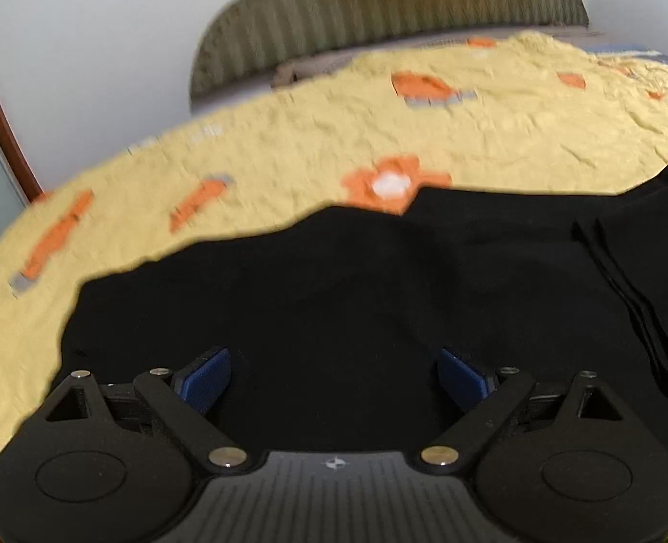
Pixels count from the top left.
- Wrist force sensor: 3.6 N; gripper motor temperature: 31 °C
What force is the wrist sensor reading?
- The wrist force sensor reads 3.6 N.
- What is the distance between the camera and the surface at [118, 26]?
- Estimated at 34.7 inches.
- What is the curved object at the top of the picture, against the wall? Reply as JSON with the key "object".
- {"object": "headboard"}
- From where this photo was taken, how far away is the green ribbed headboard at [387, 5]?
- Maybe 43.3 inches.
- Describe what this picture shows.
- A gripper with two blue-padded fingers is in front of a black piece of cloth lying on a bed with a yellow bedspread patterned with orange flowers.
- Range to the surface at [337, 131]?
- Maybe 15.9 inches.
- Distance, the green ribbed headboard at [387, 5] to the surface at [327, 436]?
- Around 57.4 inches.
